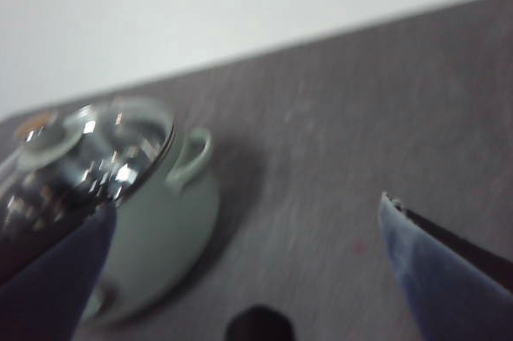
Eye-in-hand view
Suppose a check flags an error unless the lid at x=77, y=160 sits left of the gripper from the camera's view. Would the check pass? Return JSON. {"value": "yes"}
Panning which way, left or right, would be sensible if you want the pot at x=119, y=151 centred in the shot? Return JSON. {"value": "left"}
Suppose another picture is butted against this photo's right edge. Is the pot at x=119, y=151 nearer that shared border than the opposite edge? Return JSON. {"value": "no"}
